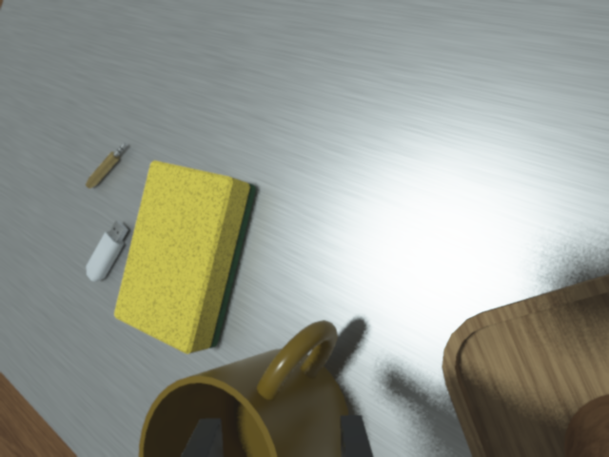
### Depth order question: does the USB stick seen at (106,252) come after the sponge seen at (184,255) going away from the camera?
yep

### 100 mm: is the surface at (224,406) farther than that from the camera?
yep

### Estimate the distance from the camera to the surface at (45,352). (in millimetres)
around 358 mm

